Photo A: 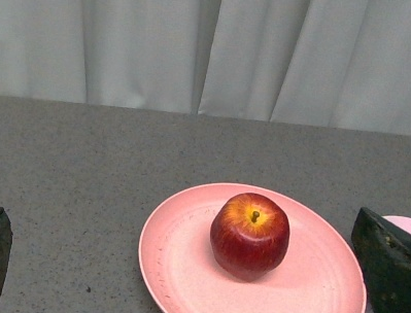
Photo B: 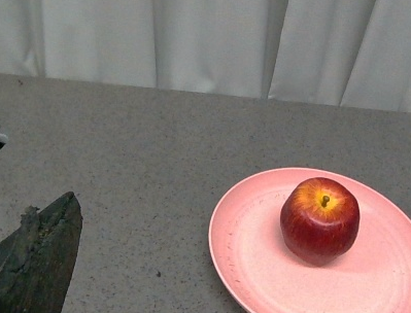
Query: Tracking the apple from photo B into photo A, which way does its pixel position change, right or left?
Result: left
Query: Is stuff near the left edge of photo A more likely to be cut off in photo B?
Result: no
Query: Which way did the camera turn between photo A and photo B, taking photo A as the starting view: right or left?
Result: left
